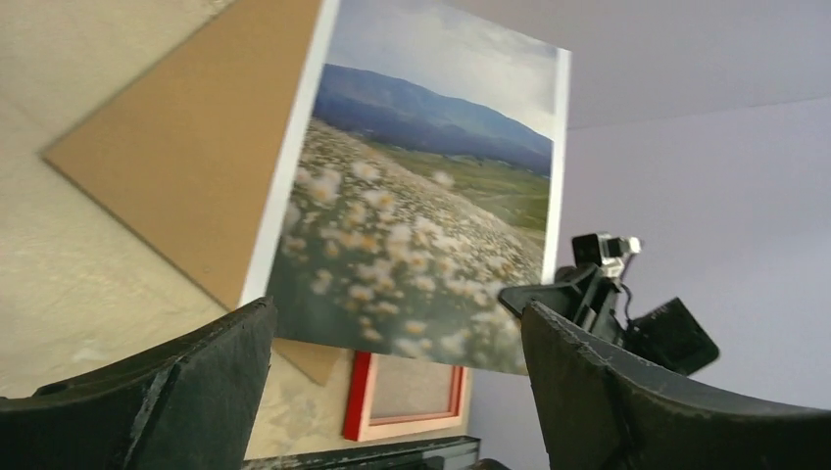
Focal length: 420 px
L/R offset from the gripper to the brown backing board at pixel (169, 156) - 16.7 centimetres left
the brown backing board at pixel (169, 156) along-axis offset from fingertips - 15.6 centimetres
